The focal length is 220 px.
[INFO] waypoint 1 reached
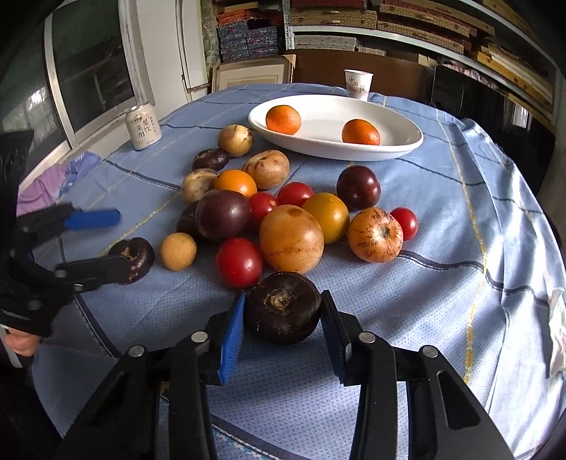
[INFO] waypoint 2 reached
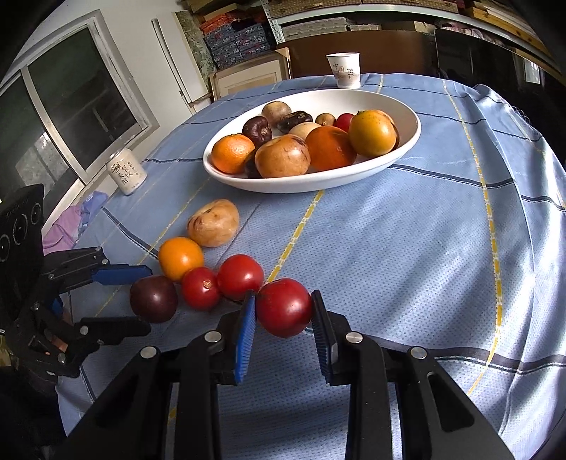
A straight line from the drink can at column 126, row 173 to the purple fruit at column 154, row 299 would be 333 millimetres long.
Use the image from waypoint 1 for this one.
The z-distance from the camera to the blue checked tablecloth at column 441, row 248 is 155 millimetres.
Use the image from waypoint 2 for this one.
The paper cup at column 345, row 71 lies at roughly 339 millimetres from the camera.
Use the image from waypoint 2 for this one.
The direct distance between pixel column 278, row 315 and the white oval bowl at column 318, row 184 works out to 98 millimetres.
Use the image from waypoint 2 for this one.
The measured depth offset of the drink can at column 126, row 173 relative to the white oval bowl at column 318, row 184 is 168 millimetres.
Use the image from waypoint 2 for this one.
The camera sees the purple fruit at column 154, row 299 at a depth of 130 millimetres.
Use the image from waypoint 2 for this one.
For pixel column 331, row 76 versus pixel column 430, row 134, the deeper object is pixel column 331, row 76.
